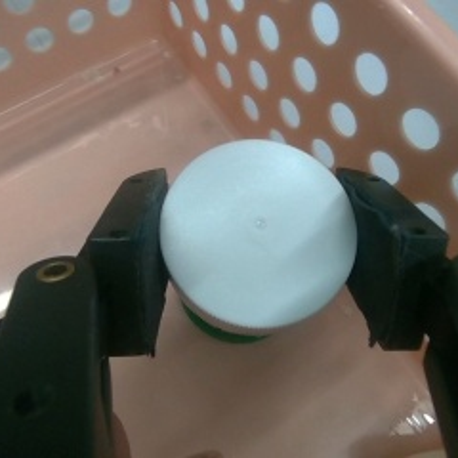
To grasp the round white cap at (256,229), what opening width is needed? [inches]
1.5 inches

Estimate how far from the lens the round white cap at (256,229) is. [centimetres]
7.7 centimetres

